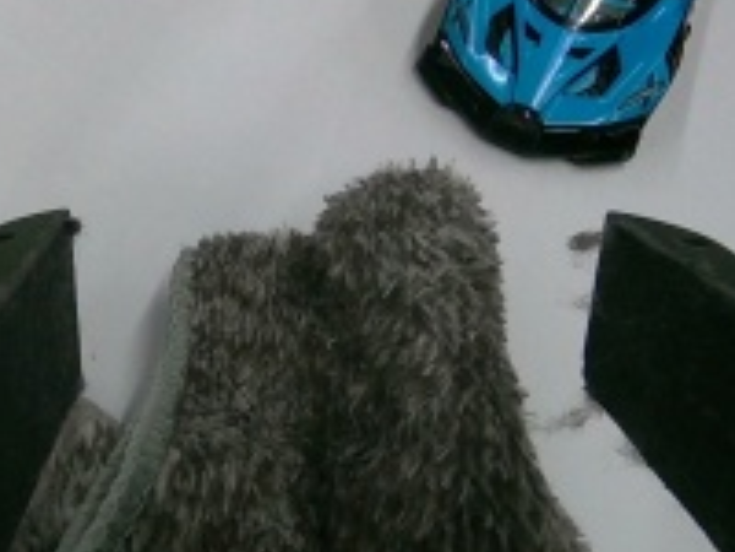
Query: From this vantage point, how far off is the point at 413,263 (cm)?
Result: 14.4 cm, roughly.
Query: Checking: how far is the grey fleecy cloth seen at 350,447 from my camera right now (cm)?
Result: The grey fleecy cloth seen at 350,447 sits about 15.1 cm away.
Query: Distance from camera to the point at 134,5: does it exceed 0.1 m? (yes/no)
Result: yes
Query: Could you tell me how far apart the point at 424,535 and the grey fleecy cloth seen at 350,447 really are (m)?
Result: They're about 0.032 m apart.
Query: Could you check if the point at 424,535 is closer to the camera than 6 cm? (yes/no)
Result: no
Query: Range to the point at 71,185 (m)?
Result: Approximately 0.206 m.
